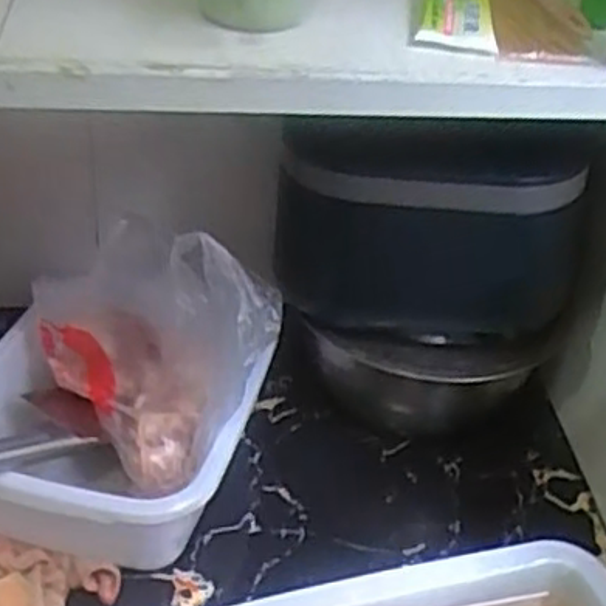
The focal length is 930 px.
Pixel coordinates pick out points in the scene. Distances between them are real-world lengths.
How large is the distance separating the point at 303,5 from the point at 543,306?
34.4 cm

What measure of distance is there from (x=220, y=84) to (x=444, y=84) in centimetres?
13.1

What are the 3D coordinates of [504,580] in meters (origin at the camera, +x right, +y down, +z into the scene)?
(0.144, 0.198, 0.665)

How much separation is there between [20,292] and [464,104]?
599 millimetres

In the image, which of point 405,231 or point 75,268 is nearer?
point 405,231

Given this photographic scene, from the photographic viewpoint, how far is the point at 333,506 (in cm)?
88.8

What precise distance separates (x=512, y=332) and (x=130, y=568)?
15.11 inches

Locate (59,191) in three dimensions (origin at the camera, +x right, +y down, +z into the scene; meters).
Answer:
(-0.223, -0.102, 0.848)

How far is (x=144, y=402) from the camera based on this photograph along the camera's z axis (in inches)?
32.76

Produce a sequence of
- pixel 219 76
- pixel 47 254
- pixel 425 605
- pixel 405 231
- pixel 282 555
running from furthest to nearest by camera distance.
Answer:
pixel 47 254, pixel 282 555, pixel 405 231, pixel 425 605, pixel 219 76

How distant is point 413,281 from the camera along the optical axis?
79.5 cm

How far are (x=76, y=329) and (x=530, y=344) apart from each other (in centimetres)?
39.8

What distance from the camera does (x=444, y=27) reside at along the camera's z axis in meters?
0.547

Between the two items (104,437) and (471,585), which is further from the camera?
(104,437)

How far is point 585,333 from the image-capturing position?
0.801 meters

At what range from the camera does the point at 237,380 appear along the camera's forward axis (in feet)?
2.453

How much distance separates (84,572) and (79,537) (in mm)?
32

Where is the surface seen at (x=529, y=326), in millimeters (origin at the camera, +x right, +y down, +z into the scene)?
(193, 20, 791)

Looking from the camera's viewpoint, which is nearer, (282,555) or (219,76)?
(219,76)

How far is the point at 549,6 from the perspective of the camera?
0.588 meters

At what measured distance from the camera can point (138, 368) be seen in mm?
855

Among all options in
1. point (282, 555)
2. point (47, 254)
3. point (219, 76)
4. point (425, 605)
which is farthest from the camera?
point (47, 254)

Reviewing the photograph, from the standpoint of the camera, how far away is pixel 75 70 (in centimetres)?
51.2
